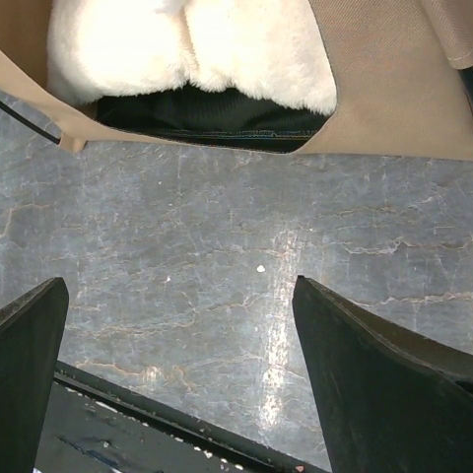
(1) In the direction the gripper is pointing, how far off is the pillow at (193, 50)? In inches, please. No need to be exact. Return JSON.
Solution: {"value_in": 9}
